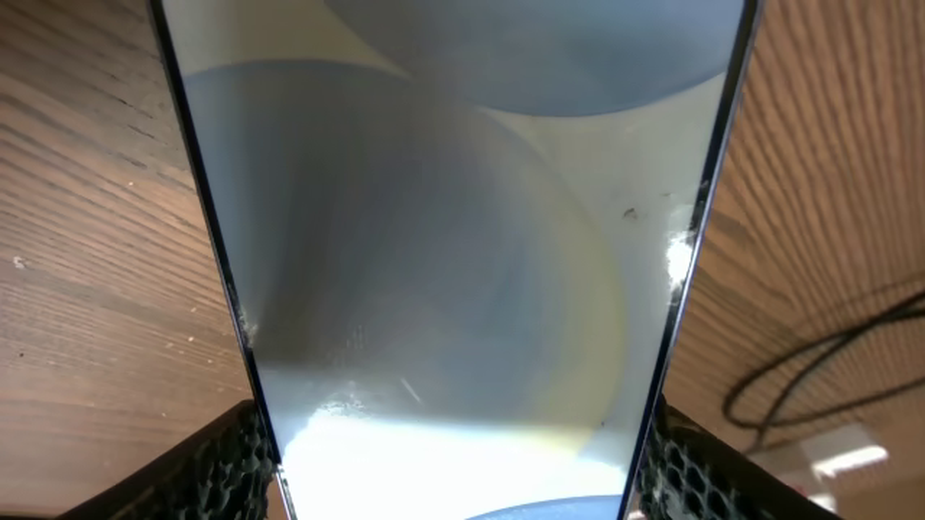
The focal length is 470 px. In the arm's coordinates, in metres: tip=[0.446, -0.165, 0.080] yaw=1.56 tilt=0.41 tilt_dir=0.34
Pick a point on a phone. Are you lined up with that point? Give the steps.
Phone: pixel (454, 150)
Going straight down, the gripper lands at: (459, 426)
Error right in the image ≈ 0.002 m
Error up in the image ≈ 0.055 m
Image right, in the arm's axes = (cos(yaw), sin(yaw)) = (cos(1.56), sin(1.56)) = (0.011, 1.000)
Image up, in the arm's axes = (-sin(yaw), cos(yaw)) = (-1.000, 0.011)
Move = error right × image right + error up × image up = 0.002 × (0.011, 1.000) + 0.055 × (-1.000, 0.011) = (-0.055, 0.003) m
Target = tip + move = (0.446, -0.165) + (-0.055, 0.003) = (0.391, -0.162) m
Distance to move = √((-0.055)² + 0.003²) = 0.055 m
Lined up (within 0.02 m)? 0.055 ≥ 0.02, so no
